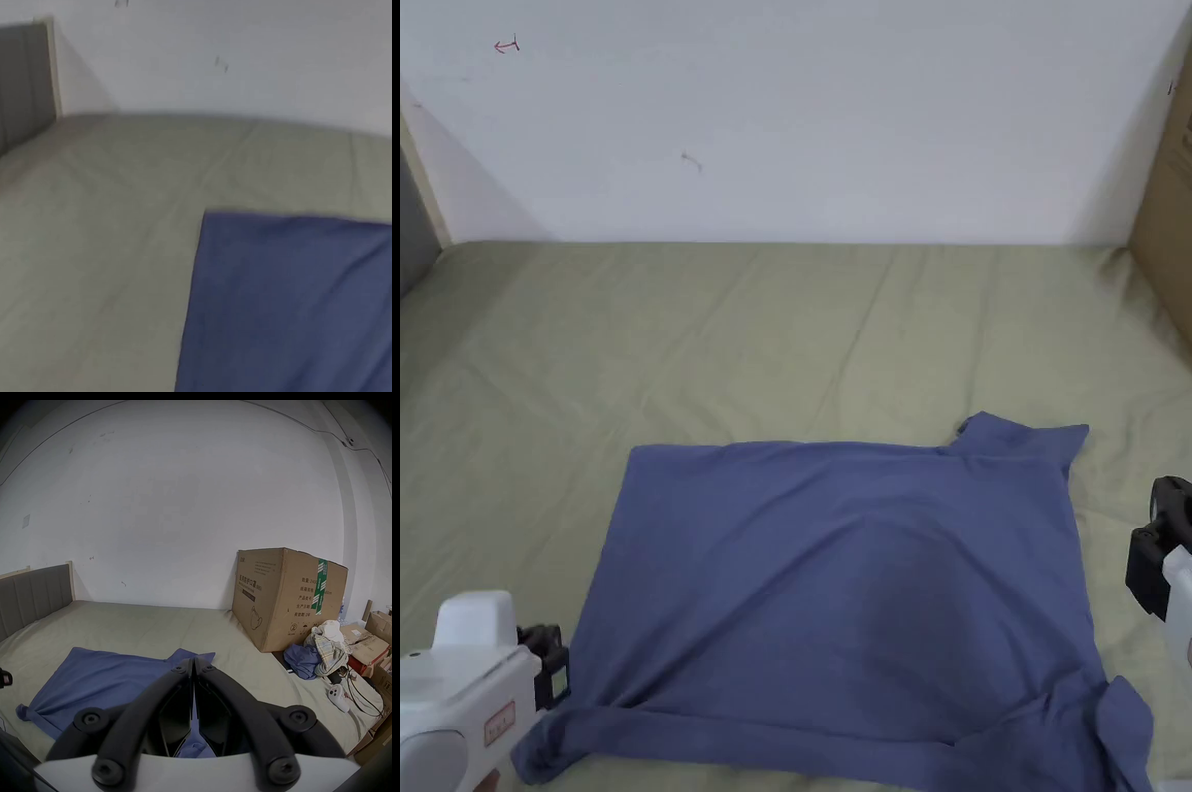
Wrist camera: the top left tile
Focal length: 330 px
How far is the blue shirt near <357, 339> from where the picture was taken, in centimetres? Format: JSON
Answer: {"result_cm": 27.3}
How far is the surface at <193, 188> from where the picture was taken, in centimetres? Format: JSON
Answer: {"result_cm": 57.4}
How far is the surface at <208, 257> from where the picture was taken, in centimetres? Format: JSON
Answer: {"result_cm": 39.7}
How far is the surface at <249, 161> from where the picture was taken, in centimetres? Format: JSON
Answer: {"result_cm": 69.1}
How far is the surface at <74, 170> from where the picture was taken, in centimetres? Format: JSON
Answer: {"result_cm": 65.4}
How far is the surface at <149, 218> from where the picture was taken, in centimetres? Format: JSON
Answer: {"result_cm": 48.4}
